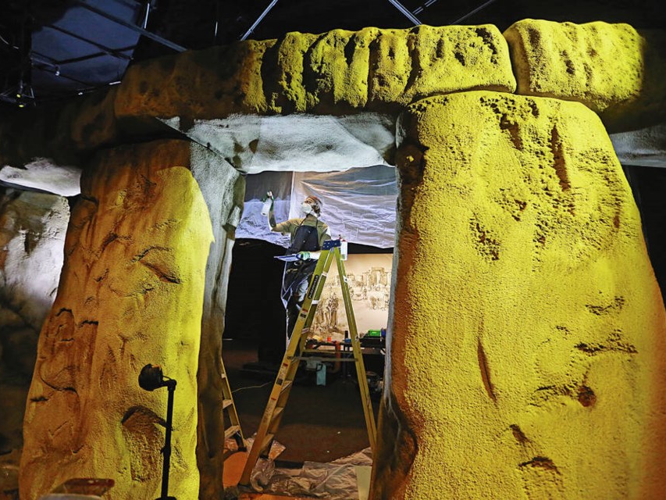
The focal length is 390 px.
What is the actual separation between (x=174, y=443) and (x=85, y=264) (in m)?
0.99

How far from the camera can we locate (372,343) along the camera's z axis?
4641 mm

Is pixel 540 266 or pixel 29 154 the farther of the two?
pixel 29 154

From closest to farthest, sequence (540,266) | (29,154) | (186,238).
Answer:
(540,266) < (186,238) < (29,154)

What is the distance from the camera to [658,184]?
8.75ft

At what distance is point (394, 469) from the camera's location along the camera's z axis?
132 centimetres

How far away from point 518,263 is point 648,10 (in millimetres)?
2899

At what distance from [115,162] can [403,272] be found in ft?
5.18

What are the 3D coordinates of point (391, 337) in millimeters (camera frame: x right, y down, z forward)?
(213, 317, 1430)

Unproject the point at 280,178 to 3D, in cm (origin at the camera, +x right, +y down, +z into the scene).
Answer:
(-61, -83, 455)

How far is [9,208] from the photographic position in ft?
8.69

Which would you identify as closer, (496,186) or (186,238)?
(496,186)

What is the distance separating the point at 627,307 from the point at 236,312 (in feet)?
28.9

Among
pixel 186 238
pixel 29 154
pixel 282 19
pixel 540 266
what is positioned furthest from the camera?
pixel 282 19

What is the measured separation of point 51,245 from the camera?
2829 mm

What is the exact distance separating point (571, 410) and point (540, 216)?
0.64 metres

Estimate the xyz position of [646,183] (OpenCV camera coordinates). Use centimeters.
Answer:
(214, -46, 270)

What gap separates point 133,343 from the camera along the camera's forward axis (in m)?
1.67

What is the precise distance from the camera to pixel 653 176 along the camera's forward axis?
270cm

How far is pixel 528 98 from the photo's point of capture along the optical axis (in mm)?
1476

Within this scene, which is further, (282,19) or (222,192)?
(282,19)

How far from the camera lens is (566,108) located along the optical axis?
146 cm

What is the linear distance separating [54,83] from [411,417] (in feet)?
15.8
